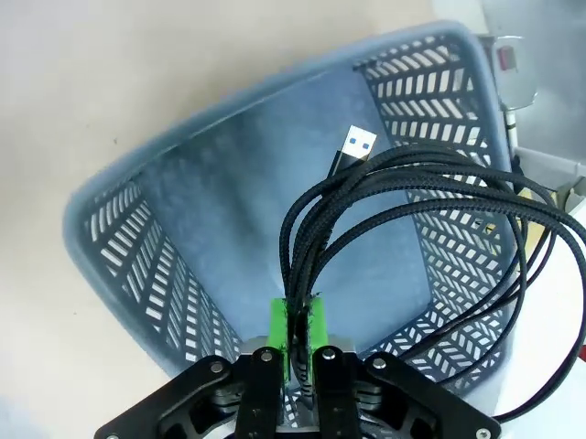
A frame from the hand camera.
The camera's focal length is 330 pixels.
- the spot at pixel [500, 363] distance from viewpoint: 0.245m
- the spot at pixel [27, 283] distance from viewpoint: 0.220m
- the spot at pixel [55, 256] distance from viewpoint: 0.223m
- the spot at pixel [345, 360] distance from viewpoint: 0.098m
- the spot at pixel [158, 113] distance from viewpoint: 0.216m
- the spot at pixel [327, 160] distance from viewpoint: 0.263m
- viewer distance to the spot at pixel [248, 91]: 0.116m
